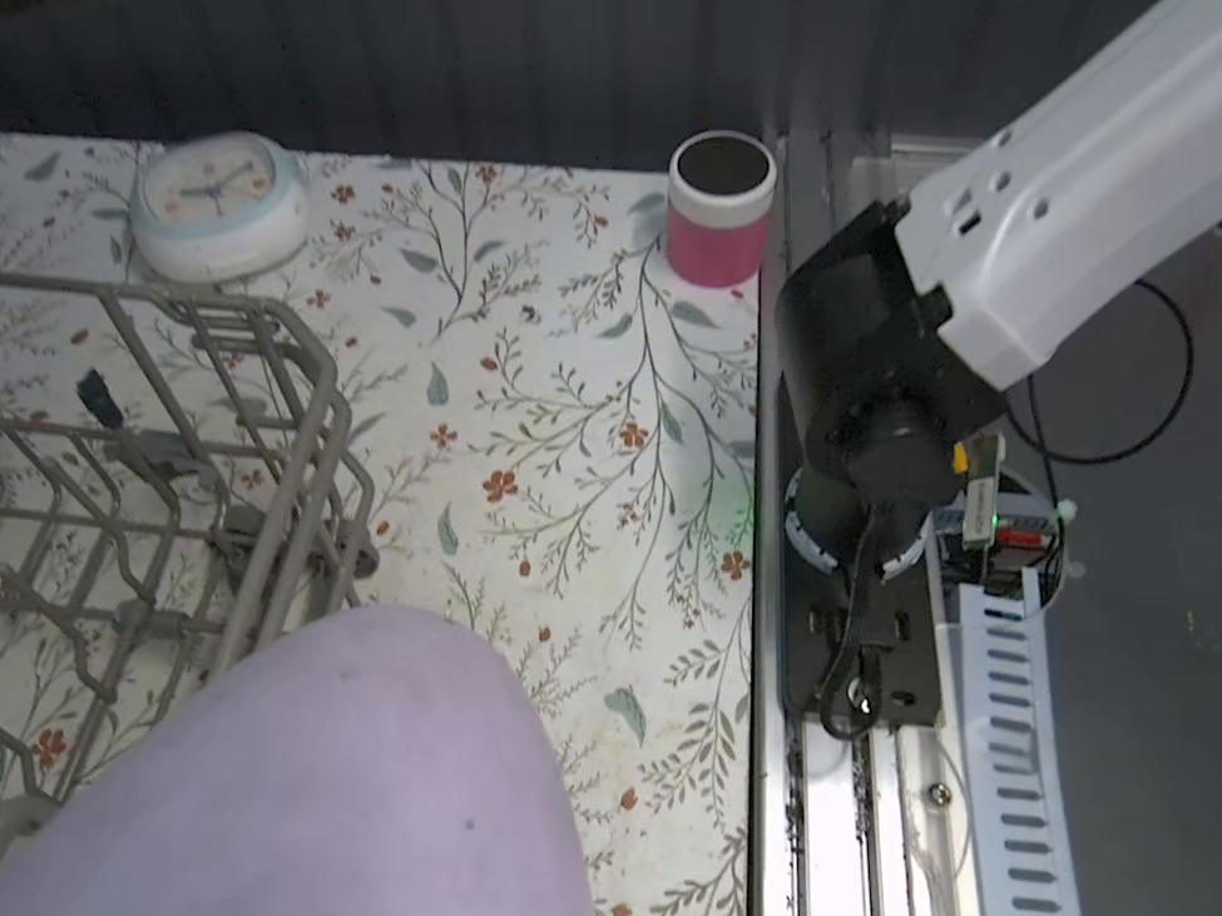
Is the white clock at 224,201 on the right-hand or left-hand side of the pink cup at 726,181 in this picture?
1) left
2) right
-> 1
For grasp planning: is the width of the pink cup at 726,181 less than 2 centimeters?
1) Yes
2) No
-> 2
